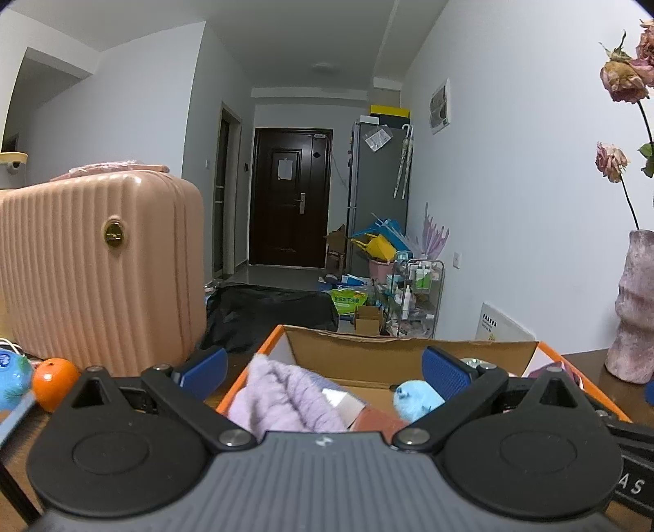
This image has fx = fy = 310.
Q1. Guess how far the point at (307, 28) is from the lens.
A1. roughly 224.7 cm

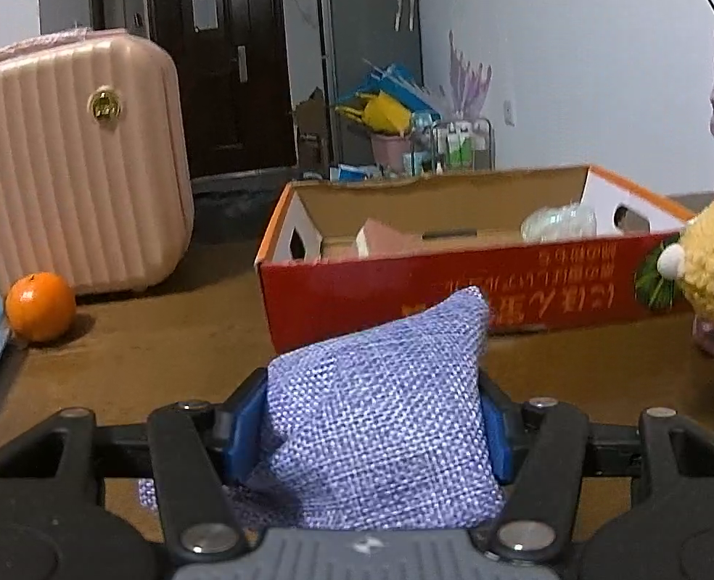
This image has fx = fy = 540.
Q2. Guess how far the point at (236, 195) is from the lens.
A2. roughly 129.3 cm

